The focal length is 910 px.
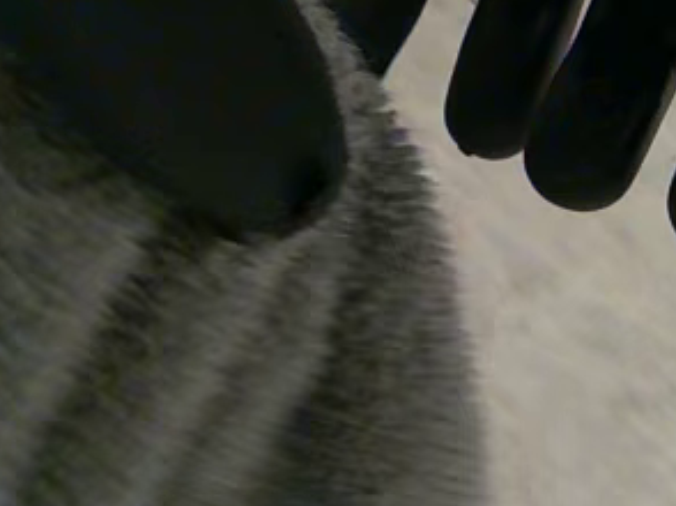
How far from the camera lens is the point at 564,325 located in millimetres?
579

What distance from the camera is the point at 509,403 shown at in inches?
23.23

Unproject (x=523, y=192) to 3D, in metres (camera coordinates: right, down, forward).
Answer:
(0.122, -0.040, 0.589)

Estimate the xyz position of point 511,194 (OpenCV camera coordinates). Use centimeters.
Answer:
(11.5, -3.9, 59.2)

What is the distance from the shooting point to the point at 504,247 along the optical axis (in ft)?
1.95

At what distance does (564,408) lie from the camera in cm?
57.8

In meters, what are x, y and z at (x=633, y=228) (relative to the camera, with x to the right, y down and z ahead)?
(0.190, -0.016, 0.565)

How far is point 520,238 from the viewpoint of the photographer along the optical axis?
589 mm

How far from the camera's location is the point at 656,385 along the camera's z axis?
0.56 m

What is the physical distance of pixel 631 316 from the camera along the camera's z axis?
564 millimetres

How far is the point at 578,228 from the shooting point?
577 millimetres

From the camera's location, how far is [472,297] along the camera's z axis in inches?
23.61
